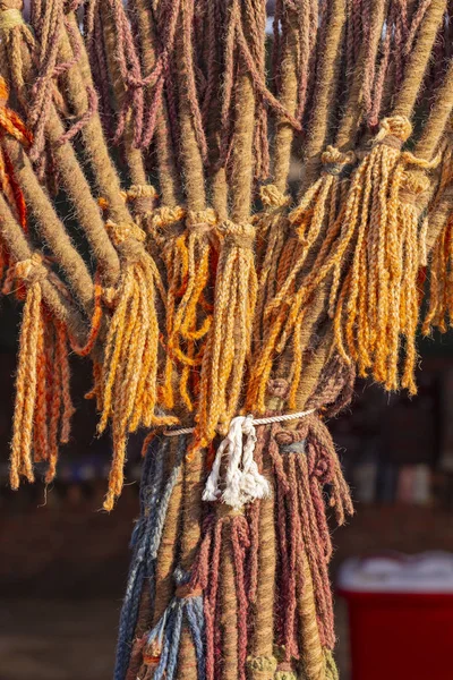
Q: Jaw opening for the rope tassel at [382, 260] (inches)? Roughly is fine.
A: about 2 inches
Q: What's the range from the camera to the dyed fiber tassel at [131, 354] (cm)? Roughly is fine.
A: about 85 centimeters
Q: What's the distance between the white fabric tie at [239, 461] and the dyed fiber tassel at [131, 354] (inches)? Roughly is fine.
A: about 4 inches
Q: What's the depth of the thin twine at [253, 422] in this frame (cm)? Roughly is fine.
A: about 87 centimeters
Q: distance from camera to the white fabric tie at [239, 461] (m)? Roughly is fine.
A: about 0.86 meters
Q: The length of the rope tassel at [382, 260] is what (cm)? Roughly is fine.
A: about 16 centimeters
